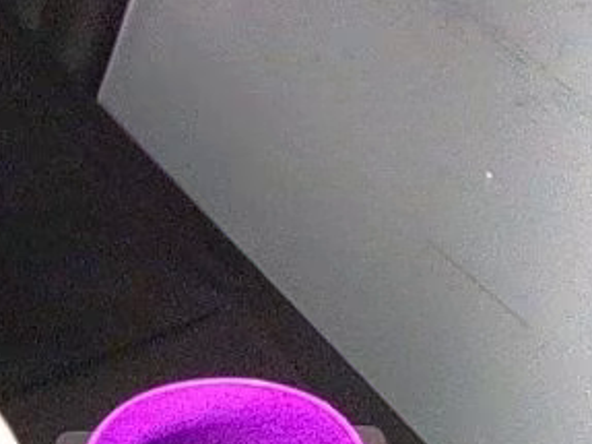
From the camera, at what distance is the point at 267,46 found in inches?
34.09

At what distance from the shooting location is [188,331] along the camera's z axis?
18.53 inches

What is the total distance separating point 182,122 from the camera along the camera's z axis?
96.0cm

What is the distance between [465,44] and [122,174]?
0.350 meters

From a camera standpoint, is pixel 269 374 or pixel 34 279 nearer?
pixel 34 279

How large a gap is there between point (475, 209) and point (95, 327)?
0.431 metres

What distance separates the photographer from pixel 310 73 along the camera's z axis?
0.841 m

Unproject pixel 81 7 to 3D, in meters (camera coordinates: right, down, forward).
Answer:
(-0.246, -0.248, 0.901)

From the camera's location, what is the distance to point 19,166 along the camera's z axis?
0.512 meters

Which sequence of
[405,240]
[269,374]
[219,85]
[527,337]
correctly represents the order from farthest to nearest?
[219,85] → [405,240] → [527,337] → [269,374]

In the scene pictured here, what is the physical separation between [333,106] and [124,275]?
40.9 cm

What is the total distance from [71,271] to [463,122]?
0.424 metres

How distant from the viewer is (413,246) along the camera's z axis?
81.5 centimetres

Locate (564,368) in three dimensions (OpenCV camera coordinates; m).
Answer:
(0.227, 0.124, 0.754)

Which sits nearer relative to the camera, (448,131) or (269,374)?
(269,374)

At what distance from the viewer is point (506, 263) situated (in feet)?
2.507

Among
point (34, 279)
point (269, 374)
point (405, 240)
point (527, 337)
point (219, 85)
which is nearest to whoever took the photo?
point (34, 279)

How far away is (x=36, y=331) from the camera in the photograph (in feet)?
1.375

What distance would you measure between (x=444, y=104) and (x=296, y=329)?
13.10 inches

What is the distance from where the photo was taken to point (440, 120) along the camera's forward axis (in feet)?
2.532

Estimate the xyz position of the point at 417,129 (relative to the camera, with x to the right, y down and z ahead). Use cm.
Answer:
(11.2, -8.8, 78.5)

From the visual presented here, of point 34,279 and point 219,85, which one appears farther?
point 219,85

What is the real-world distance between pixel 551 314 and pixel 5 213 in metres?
0.486
